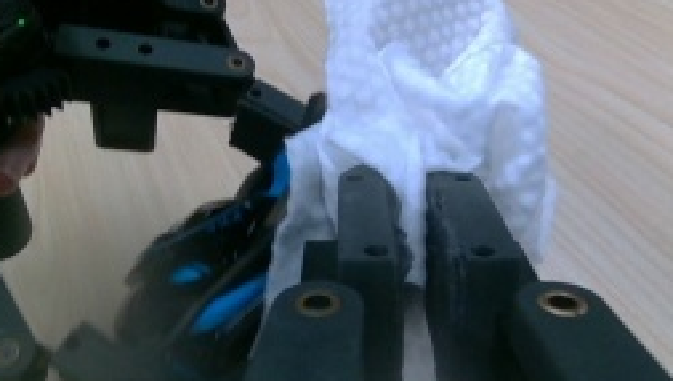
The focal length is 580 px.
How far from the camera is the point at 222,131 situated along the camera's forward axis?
1.139 ft

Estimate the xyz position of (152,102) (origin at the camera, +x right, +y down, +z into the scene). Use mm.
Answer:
(-50, -24, 158)

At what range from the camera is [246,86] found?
156 mm

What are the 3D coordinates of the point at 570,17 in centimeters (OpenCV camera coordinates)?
(13.2, -9.7, 31.8)

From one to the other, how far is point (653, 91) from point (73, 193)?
0.325 metres

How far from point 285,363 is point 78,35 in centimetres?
11.8

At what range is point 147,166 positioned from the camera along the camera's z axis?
0.348 m

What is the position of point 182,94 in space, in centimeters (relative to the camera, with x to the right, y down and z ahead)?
(-4.2, -2.6, 15.7)

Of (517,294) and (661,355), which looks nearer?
(517,294)

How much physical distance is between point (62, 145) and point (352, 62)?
0.339 m

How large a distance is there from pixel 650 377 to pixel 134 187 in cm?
32.1

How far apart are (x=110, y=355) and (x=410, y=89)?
0.072m

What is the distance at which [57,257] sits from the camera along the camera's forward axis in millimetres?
324

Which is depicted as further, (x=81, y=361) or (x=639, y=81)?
(x=639, y=81)

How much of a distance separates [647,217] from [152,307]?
197 millimetres

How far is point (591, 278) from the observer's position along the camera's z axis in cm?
22.5

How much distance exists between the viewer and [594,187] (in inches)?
9.80

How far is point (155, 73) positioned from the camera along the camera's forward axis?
0.489 feet

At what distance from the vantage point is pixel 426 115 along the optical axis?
98 millimetres

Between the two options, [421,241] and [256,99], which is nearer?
[421,241]

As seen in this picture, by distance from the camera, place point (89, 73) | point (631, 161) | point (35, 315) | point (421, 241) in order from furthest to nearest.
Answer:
point (35, 315) → point (631, 161) → point (89, 73) → point (421, 241)

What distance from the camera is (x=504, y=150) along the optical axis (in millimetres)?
99

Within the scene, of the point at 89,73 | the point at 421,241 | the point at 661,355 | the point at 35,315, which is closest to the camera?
the point at 421,241
